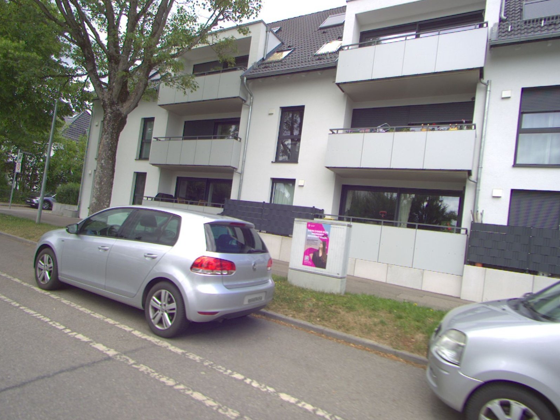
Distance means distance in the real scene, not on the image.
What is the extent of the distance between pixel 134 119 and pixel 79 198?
586 centimetres

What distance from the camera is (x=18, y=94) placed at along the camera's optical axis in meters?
16.3

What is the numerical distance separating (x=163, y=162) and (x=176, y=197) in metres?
2.09

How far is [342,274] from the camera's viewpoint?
655cm

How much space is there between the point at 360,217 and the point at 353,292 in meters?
5.57

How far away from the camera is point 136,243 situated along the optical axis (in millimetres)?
4321

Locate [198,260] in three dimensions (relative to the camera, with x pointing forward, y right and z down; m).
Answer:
(3.87, -0.92, 0.55)

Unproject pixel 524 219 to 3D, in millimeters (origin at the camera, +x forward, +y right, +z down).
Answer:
(9870, 6858, 259)

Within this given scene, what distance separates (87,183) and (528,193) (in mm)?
21048

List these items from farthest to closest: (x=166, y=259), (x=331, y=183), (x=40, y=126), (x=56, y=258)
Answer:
(x=40, y=126), (x=331, y=183), (x=56, y=258), (x=166, y=259)

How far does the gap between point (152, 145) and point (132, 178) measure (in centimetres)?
230

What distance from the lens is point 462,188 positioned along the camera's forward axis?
36.8ft

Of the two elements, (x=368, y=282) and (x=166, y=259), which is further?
(x=368, y=282)

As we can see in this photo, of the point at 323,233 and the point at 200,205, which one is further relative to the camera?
the point at 200,205

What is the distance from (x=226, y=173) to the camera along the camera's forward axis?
1597 cm

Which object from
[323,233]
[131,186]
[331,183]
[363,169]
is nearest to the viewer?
[323,233]

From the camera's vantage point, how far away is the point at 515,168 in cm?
996

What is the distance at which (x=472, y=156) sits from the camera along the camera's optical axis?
972 centimetres

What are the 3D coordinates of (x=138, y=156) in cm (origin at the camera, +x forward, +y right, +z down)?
(1834, -759, -275)

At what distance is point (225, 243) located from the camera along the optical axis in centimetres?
411

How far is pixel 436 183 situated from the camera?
11.6m

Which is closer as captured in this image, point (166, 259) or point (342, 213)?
point (166, 259)

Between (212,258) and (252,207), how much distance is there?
10153mm
